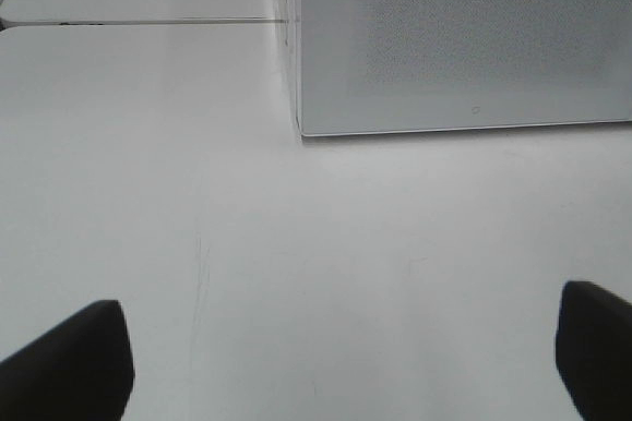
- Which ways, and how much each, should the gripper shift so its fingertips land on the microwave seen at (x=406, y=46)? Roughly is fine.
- The microwave seen at (x=406, y=46) is 2 inches to the right, 1 inch up and 15 inches forward.
